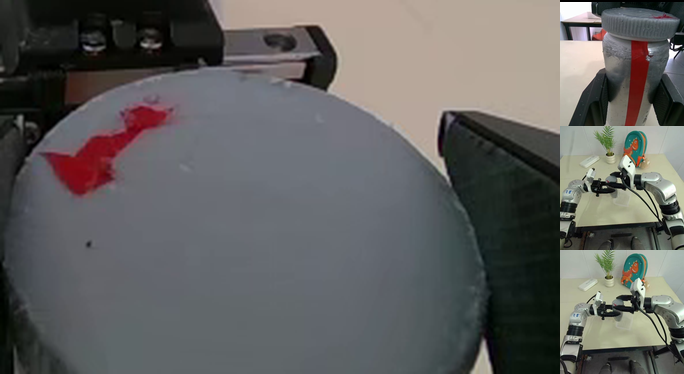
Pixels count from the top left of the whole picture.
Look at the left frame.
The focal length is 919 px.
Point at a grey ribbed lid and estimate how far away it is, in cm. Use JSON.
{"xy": [238, 275], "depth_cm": 8.6}
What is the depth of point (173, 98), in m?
0.10
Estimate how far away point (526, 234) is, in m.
0.08
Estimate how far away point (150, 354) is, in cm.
7.9
